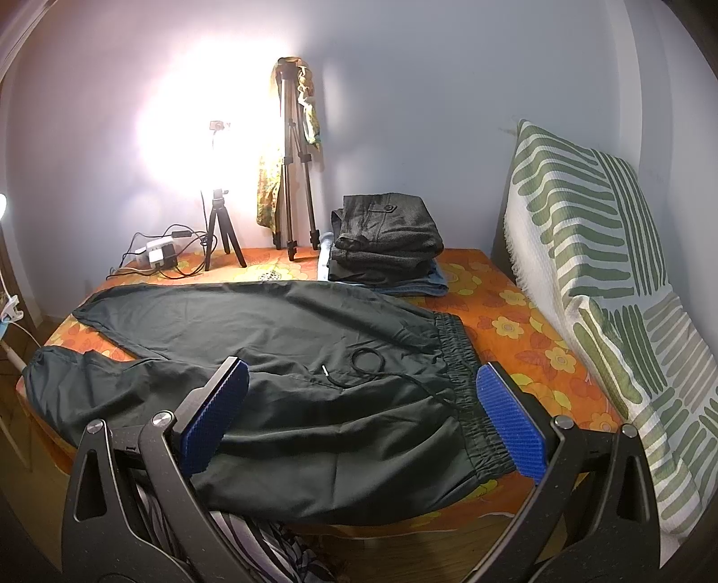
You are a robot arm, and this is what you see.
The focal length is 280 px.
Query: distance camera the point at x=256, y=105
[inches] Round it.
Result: 20 inches.
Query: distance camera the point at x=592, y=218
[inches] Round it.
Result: 18 inches.
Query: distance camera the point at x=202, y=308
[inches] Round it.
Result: 18 inches.
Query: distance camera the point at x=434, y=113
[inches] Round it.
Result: 22 inches.
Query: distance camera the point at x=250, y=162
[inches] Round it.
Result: 23 inches.
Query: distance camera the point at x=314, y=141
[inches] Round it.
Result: 21 inches.
